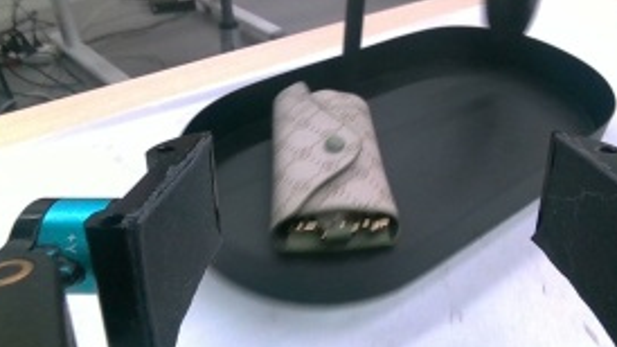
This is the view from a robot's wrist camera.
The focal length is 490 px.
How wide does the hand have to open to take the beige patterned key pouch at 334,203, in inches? 2.2 inches
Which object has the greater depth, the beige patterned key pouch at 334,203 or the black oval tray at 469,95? the black oval tray
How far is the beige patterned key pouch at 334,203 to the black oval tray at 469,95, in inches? 7.1 inches
